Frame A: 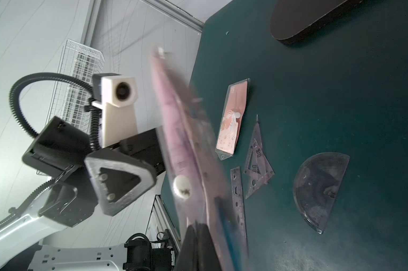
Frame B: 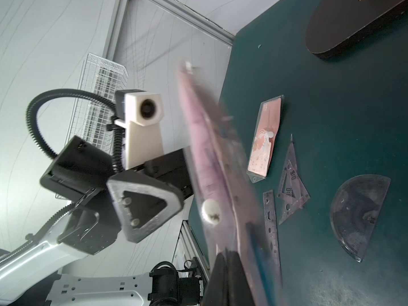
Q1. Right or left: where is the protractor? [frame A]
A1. right

